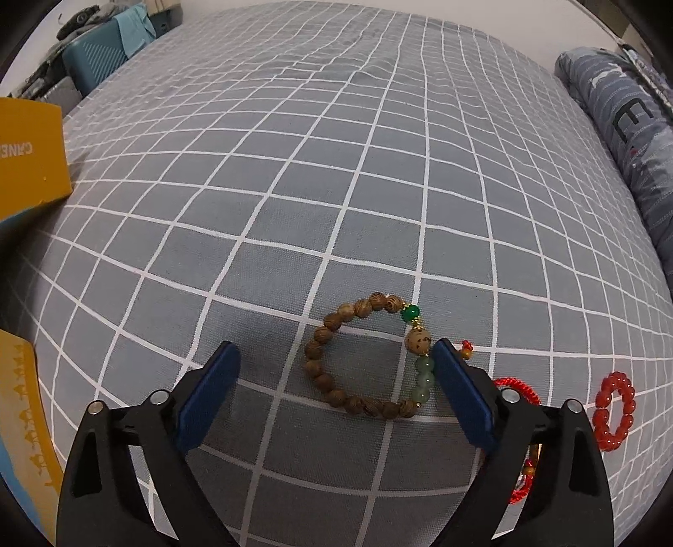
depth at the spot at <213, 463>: 8.3cm
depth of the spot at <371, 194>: 16.1cm
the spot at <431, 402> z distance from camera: 10.2cm
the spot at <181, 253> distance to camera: 13.1cm
